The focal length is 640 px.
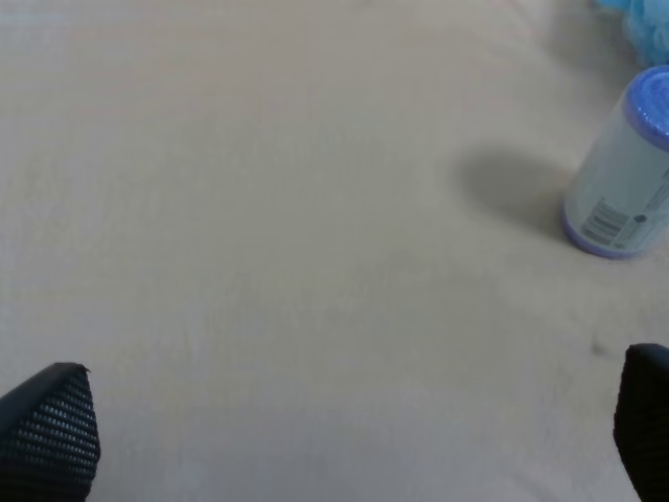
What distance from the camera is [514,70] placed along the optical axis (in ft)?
1.731

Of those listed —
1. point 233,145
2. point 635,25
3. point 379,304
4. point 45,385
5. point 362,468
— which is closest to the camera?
point 45,385

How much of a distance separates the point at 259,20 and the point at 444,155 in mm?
207

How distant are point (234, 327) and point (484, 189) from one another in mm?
203

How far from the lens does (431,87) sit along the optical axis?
513 millimetres

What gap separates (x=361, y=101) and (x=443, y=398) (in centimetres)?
24.5

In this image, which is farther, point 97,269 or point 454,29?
point 454,29

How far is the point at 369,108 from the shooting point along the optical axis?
0.498 meters

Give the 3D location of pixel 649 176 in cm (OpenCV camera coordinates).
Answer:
(17.5, -4.3, 36.1)

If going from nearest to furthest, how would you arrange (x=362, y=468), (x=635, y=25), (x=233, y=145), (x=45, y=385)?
(x=45, y=385) → (x=362, y=468) → (x=233, y=145) → (x=635, y=25)

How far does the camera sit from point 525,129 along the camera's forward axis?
1.617ft

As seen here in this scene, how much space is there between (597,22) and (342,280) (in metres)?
0.349

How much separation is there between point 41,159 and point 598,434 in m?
0.408

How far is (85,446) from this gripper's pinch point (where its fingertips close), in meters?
0.050

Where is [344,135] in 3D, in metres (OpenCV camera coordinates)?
(0.005, -0.088, 0.483)

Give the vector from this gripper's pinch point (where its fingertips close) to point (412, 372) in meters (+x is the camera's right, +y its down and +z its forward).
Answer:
(0.041, 0.044, 0.262)

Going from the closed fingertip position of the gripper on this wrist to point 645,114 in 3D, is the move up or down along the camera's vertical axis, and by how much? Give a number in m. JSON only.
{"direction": "up", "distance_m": 0.102}

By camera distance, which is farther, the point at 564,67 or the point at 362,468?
the point at 564,67

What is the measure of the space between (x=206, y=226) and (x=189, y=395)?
0.119 meters

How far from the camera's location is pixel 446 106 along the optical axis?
0.503 m

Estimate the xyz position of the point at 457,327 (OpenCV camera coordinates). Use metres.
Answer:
(0.075, 0.047, 0.399)

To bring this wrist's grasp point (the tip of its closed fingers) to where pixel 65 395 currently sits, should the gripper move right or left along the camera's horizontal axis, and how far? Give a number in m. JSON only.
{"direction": "left", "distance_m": 0.049}

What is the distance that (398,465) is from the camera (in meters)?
0.352

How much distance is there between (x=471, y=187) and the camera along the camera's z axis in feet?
1.510

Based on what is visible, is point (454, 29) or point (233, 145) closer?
point (233, 145)

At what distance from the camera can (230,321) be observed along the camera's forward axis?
39.5 centimetres

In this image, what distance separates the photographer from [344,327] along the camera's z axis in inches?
15.59
